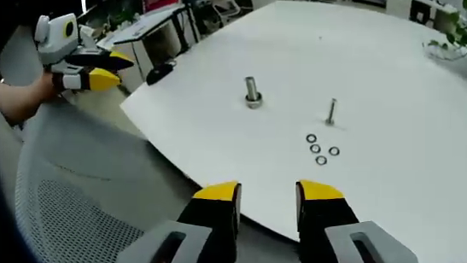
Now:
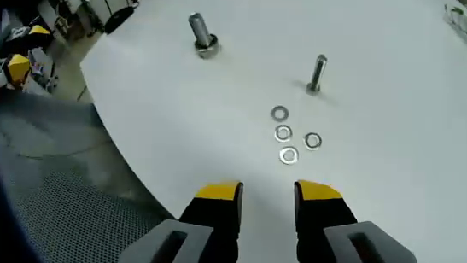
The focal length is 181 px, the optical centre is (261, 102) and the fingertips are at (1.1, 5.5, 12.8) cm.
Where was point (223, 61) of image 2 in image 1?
[267, 110]
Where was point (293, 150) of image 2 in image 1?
[323, 158]
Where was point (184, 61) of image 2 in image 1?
[236, 110]
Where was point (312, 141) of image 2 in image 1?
[334, 151]
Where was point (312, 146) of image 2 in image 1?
[335, 154]
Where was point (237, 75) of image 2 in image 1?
[279, 118]
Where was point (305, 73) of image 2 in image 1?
[323, 112]
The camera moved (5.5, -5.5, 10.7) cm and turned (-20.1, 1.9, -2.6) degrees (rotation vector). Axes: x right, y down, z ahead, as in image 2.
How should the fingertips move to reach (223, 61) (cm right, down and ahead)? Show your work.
Match in image 1: (267, 110)
Lens distortion: small
Without the rotation = (267, 110) rotated by (20.1, -1.9, 2.6) degrees = (262, 45)
Disparity in x = 262 - 223 = 39 px
Pixels from centre = 262 - 261 = 1 px
Depth = (focal length * move right - pixels from centre * move ahead) / disparity = (181 * 5.5 - 1 * 10.7) / 39 = (995.5 - 10.7) / 39 = 984.8 / 39 = 25.3 cm
Right of the camera ~ -5.6 cm
Down from the camera ~ -5.9 cm
From the fingertips = (right, down, depth) - fingertips = (-5.6, -5.9, 25.3) - (1.1, 5.5, 12.8) = (-6.7, -11.4, 12.5) cm
Between the fingers? no
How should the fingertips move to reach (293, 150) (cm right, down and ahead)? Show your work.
Match in image 1: (323, 158)
Lens distortion: too large to triangulate
Depth ~ 18.4 cm
Right of the camera = (x - centre x) * depth / focal length = (293 - 261) * 18.4 / 181 = 3.3 cm
Down from the camera = (y - centre y) * depth / focal length = (150 - 102) * 18.4 / 181 = 4.9 cm
From the fingertips = (right, down, depth) - fingertips = (3.3, 4.9, 18.4) - (1.1, 5.5, 12.8) = (2.2, -0.6, 5.6) cm
Between the fingers? no
